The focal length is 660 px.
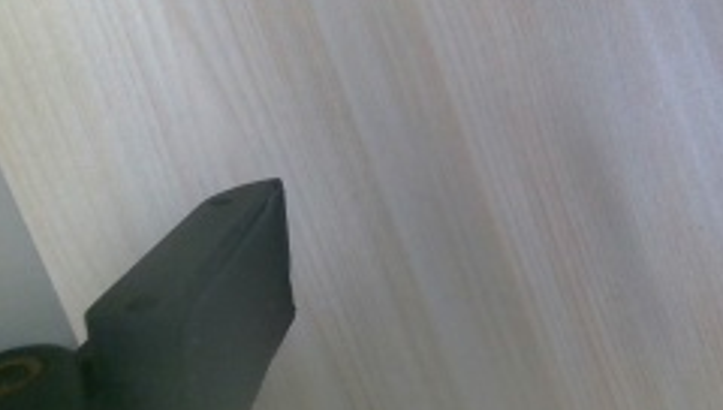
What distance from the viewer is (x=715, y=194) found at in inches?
6.66

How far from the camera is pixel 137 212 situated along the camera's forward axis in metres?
0.210

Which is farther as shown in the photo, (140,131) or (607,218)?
(140,131)

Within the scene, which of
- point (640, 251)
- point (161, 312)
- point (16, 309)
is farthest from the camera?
point (16, 309)

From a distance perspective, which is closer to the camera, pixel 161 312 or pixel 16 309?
pixel 161 312

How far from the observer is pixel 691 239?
17.3 cm

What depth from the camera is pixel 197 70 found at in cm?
19.7

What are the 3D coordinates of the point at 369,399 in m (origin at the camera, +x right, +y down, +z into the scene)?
(0.003, 0.060, 0.206)

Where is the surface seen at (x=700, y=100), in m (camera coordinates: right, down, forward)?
(0.092, -0.028, 0.165)

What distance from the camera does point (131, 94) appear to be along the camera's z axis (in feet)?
0.666

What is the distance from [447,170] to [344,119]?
33 mm

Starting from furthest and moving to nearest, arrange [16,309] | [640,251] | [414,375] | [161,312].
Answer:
[16,309] > [414,375] > [640,251] > [161,312]

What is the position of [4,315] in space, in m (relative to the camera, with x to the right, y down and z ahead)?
(-0.154, 0.048, 0.318)

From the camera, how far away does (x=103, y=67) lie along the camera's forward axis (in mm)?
203

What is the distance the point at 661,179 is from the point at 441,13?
0.252 ft

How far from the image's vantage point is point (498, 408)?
0.197 m

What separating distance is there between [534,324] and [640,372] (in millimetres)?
34

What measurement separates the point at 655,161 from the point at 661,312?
44mm

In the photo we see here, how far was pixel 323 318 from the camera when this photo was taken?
8.05 inches

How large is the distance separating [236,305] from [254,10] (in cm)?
12.8

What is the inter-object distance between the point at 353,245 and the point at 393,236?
0.012 m

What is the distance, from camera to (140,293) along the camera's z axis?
72 millimetres

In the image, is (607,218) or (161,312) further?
(607,218)
